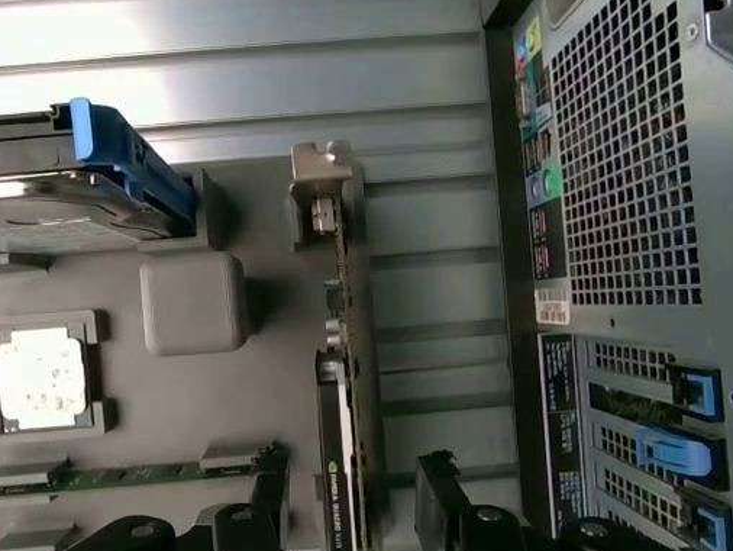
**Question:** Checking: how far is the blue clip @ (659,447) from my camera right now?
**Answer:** Maybe 18.2 cm.

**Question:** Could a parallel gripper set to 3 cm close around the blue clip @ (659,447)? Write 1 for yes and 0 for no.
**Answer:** 1

